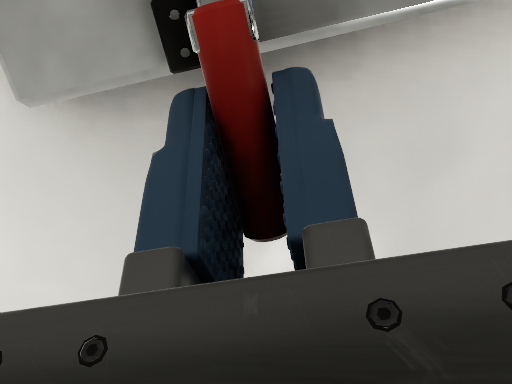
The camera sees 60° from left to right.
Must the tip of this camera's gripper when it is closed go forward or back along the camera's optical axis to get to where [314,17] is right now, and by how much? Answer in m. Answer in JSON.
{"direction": "forward", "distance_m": 0.023}

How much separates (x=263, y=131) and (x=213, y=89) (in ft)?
0.05

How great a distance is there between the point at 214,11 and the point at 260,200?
46 mm

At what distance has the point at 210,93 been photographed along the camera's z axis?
10.9 cm

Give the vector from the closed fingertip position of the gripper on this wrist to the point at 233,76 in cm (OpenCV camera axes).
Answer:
(-0.5, -0.9, -2.6)

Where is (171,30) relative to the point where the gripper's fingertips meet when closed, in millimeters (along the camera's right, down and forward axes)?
(-27, -35, 16)

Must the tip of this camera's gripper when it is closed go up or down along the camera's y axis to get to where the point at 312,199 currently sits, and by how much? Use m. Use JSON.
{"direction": "down", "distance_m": 0.019}

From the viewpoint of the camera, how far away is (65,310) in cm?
7.3

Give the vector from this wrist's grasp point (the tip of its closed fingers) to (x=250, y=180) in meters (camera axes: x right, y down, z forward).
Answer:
(-0.001, 0.015, -0.018)

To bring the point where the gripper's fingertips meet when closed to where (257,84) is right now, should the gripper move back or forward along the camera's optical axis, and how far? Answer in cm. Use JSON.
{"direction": "back", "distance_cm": 2.3}

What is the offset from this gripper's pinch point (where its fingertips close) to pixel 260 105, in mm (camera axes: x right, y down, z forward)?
(1, -3, -22)

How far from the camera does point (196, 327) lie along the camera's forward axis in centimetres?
6.6

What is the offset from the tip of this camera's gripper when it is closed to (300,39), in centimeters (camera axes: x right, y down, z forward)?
(1.6, -3.6, 2.8)

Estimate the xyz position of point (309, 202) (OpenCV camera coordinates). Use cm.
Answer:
(1.0, 0.2, 8.4)

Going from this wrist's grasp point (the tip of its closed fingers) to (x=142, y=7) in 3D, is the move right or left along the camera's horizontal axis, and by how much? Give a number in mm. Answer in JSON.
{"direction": "left", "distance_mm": 38}

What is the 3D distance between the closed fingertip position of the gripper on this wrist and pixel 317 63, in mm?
73

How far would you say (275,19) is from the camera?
0.15 m

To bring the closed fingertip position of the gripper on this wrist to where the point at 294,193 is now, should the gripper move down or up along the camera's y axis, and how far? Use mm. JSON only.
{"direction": "down", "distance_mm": 18}

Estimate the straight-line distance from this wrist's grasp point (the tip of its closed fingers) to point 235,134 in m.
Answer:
0.02
